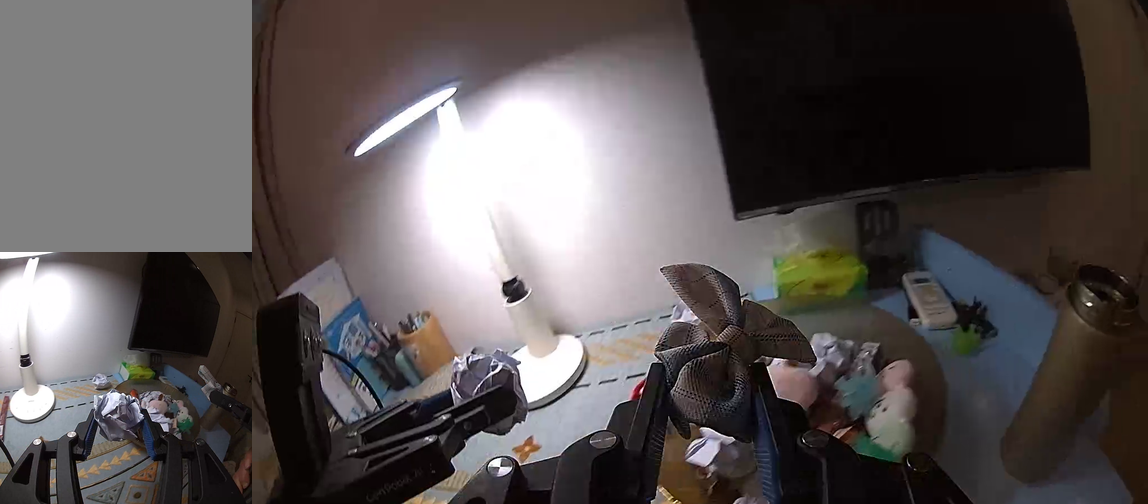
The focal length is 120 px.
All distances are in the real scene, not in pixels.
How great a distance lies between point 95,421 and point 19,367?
0.307 metres

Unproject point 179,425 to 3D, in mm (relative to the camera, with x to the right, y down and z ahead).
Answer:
(150, 129, 288)

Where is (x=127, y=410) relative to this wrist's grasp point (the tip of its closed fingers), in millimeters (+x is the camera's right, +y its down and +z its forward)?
(10, -10, -27)

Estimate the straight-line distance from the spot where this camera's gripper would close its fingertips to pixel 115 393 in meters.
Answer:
0.030

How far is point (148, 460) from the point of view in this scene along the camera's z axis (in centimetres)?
22.9

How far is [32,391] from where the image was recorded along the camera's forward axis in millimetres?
281

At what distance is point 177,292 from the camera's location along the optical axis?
1.158 feet

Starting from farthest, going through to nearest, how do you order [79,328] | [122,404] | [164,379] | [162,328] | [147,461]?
[164,379] > [162,328] > [79,328] > [147,461] > [122,404]

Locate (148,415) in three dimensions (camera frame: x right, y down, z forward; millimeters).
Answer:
(21, 34, 105)

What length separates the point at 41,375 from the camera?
1.144 feet

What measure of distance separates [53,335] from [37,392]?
190mm

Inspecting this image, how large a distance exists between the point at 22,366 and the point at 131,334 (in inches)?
13.87

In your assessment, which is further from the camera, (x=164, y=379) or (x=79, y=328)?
(x=164, y=379)

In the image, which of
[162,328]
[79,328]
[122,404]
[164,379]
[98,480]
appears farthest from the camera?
[164,379]

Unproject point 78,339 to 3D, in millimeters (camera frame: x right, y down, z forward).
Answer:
(-162, -135, 374)

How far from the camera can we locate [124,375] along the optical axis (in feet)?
1.709

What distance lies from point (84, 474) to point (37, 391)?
11.24 inches

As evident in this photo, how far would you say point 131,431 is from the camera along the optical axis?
0.329 feet

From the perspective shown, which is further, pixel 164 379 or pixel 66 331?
pixel 164 379

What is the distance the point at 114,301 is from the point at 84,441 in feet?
1.435

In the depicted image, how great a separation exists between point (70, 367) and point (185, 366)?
0.867 m

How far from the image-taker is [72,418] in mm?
285

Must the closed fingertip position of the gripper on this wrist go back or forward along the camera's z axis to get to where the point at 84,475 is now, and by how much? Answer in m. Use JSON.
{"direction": "forward", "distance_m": 0.038}

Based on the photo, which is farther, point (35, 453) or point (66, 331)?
point (66, 331)

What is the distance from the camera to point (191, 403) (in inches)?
13.61

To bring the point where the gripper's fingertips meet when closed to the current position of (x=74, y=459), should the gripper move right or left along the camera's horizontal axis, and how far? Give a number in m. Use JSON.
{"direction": "left", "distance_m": 0.022}

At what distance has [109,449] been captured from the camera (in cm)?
24.0
